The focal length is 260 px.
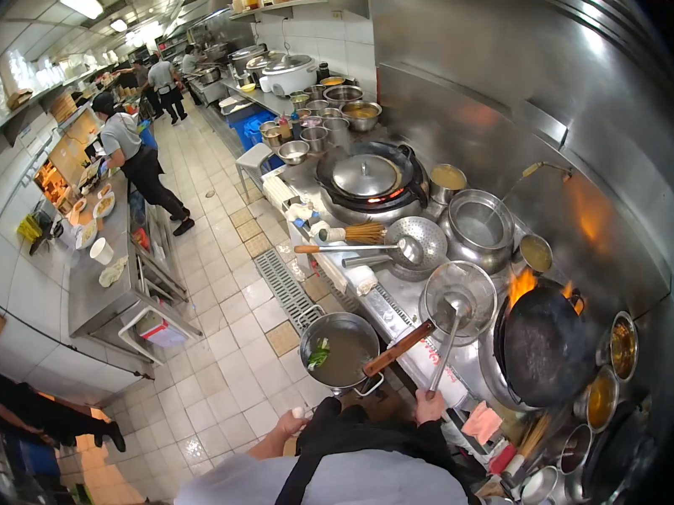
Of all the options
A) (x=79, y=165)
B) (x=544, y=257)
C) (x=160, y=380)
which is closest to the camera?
(x=544, y=257)

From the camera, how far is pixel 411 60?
4.039 ft

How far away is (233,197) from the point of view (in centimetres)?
228.7

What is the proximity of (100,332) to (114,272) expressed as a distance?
1.656 feet

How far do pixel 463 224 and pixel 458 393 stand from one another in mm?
700

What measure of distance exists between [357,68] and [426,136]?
29.80 inches

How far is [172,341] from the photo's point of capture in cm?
146.5

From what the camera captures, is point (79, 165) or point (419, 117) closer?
point (419, 117)

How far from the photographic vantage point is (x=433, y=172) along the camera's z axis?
1152 mm

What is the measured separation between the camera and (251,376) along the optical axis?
142.2 centimetres

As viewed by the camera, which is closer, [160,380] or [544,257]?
[544,257]

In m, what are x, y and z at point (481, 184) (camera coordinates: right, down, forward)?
(0.831, -0.381, 1.276)

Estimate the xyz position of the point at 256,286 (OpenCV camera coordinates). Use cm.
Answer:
(-58.1, 24.8, 181.5)

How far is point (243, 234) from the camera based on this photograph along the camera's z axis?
2.051 meters

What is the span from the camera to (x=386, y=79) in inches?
53.61

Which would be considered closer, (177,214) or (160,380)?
(160,380)

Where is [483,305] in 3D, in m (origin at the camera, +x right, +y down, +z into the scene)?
(0.571, 0.203, 0.878)

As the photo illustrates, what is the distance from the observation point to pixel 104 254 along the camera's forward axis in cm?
99.0

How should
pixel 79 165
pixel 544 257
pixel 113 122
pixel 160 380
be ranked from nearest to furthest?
1. pixel 544 257
2. pixel 113 122
3. pixel 160 380
4. pixel 79 165

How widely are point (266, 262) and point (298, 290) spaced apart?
1.152ft

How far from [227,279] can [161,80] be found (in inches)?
132.70

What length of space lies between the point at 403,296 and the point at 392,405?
72.9 cm

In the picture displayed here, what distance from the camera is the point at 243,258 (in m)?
1.946
